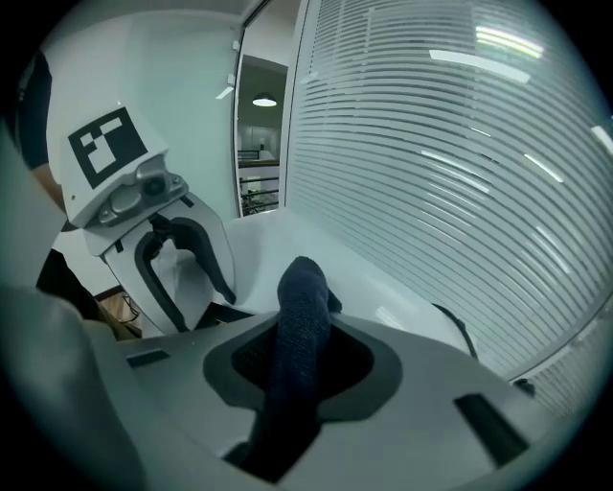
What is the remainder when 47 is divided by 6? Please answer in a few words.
The remainder is 5.
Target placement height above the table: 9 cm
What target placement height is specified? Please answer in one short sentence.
The specified target placement height is 9 cm above the table.
Which of the two, the surface at <413, 136> or the dark blue cloth at <306, 292>, is further from the camera?
The surface at <413, 136>.
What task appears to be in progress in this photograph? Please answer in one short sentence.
A dark blue fabric item, resembling a sock, appears to be being handled with grippers over a white surface.
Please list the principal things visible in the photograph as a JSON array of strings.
["dark blue fabric item", "gripper with a black-and-white marker", "white surface", "glass panel with horizontal stripes", "doorway", "hanging lamp", "partly visible person"]
Going by depth from the camera, is the surface at <318, 328> the nearer one relative to the surface at <379, 194>? Return a boolean.
True
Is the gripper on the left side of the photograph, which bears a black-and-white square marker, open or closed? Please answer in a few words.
It appears open.
